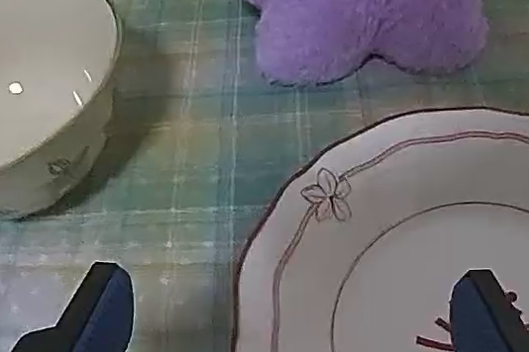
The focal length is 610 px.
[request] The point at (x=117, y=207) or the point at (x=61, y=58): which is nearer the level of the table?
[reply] The point at (x=117, y=207).
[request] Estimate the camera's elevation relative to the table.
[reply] 21.8 cm.
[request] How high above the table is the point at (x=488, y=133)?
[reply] 2.9 cm.
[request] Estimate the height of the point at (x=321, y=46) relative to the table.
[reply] 2.7 cm.
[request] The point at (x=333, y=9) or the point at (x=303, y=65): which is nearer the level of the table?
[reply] The point at (x=303, y=65).
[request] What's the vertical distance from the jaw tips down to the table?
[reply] 9.7 cm.
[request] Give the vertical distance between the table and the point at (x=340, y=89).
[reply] 0.0 cm.
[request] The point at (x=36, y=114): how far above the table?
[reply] 2.6 cm.
